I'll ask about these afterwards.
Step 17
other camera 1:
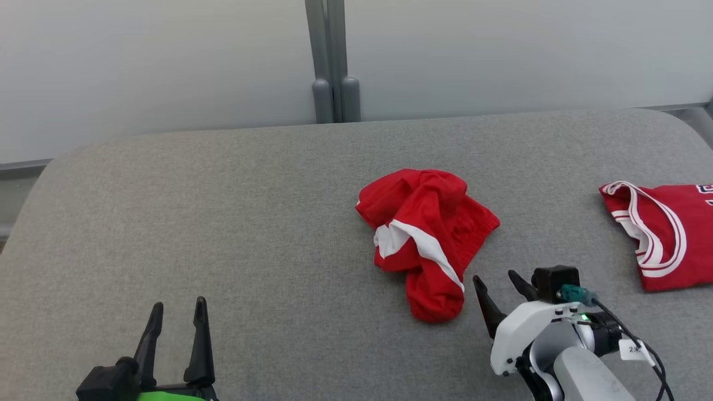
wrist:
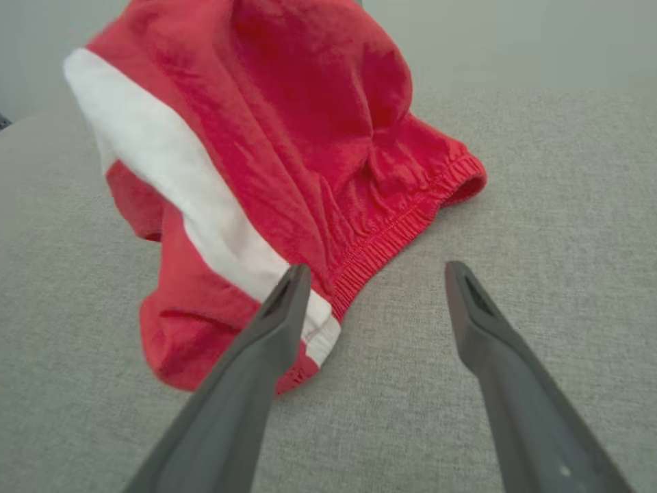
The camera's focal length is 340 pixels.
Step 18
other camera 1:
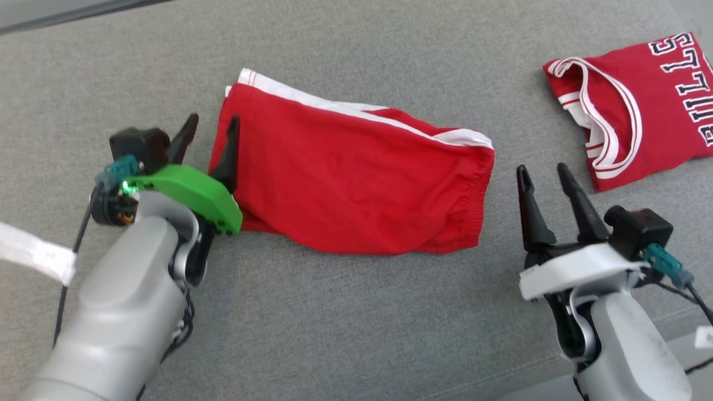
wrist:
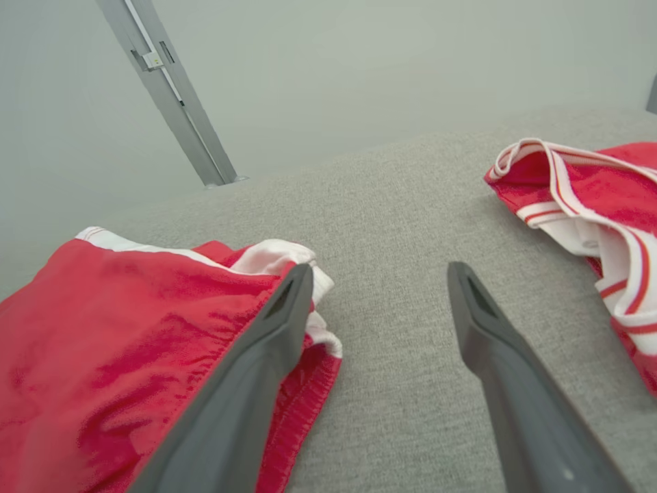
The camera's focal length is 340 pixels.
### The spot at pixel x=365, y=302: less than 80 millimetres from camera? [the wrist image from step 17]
no

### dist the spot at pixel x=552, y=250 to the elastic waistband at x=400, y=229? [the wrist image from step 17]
about 82 millimetres

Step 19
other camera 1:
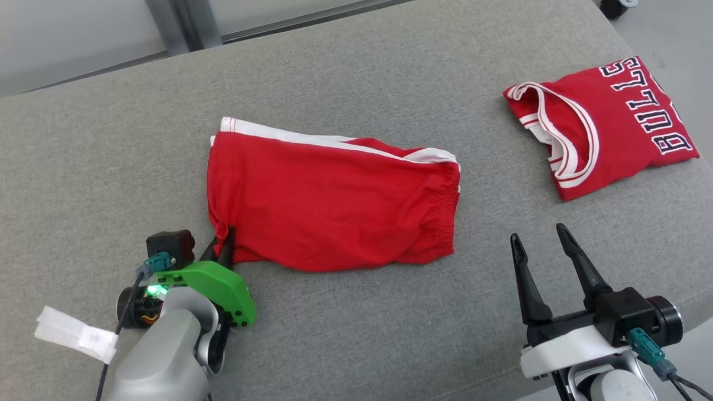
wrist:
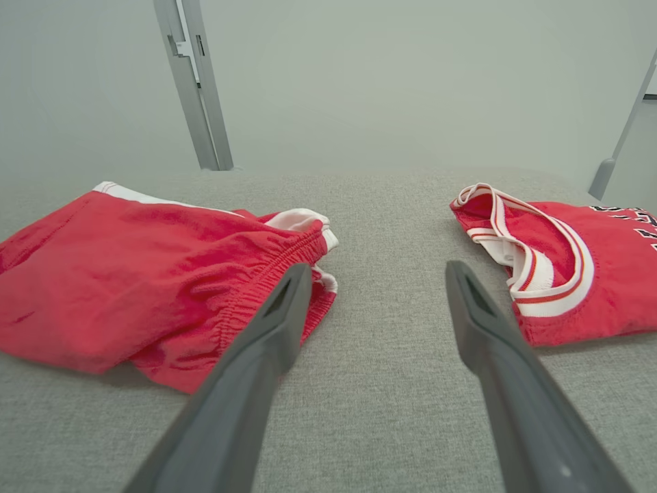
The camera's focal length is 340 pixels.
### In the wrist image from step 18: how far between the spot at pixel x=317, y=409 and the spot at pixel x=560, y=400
about 113 millimetres

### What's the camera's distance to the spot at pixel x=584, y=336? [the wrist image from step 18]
about 144 millimetres

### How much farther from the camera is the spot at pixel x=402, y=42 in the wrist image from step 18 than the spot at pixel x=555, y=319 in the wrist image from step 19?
402 millimetres

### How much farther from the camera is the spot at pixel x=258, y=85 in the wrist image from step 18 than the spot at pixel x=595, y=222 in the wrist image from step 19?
372 millimetres

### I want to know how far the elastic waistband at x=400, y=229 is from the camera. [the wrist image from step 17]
about 188 millimetres

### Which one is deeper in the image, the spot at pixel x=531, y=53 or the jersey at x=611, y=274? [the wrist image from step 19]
the spot at pixel x=531, y=53

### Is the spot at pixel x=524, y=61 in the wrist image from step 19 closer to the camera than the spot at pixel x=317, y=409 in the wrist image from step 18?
no

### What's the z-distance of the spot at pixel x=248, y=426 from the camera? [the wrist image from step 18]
about 68 millimetres

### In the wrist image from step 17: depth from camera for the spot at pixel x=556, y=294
about 154 millimetres

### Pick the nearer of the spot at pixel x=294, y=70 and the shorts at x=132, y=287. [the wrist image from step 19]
the shorts at x=132, y=287

